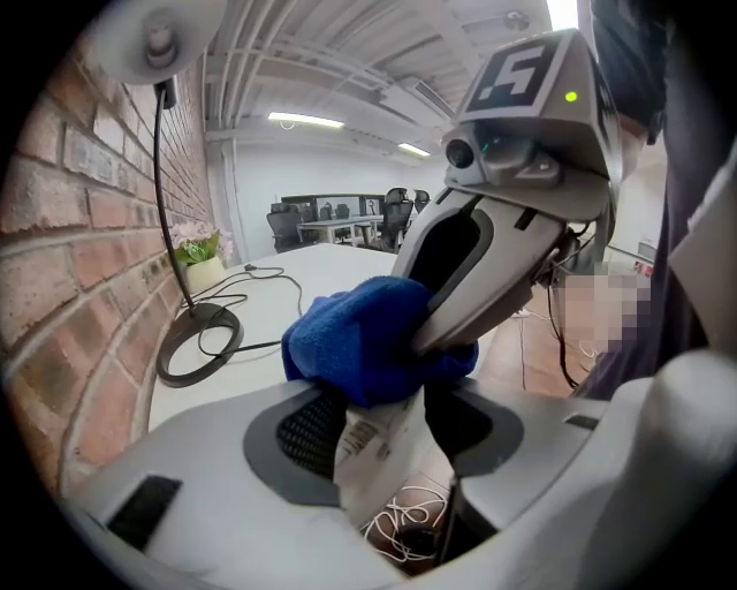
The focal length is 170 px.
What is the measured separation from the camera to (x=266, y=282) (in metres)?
0.386

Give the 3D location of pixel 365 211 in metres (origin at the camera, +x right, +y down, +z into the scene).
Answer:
(-0.462, -2.142, 4.577)

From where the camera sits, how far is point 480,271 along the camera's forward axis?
87 millimetres

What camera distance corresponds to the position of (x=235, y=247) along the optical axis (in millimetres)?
2702

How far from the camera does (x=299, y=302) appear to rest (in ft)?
0.962

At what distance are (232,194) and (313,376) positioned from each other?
394.5 cm

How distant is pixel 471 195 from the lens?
4.28 inches

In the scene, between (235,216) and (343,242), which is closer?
(235,216)

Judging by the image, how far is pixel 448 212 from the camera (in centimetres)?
11.7

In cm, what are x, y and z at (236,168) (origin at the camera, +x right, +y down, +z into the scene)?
(-268.0, -220.8, 225.3)

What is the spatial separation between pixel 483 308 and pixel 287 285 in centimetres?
39.0

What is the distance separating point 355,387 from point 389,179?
5907 mm

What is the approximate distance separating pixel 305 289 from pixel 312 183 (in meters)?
4.150

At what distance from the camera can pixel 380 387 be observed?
9.3 cm

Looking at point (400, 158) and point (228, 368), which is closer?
point (228, 368)

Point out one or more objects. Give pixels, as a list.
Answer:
- white power strip [371, 461]

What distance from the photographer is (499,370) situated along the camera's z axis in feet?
3.151

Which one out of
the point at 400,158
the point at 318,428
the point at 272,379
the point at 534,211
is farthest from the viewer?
the point at 400,158
